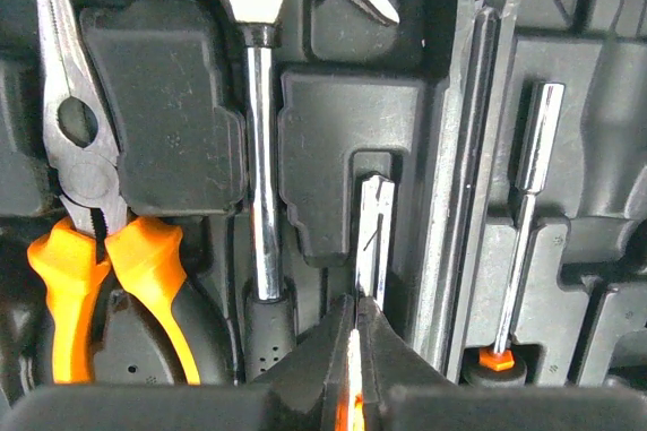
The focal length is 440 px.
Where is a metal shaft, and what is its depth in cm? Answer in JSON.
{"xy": [260, 65], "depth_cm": 11.2}
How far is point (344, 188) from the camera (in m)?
0.128
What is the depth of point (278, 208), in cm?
13.0
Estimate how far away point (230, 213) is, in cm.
13.7
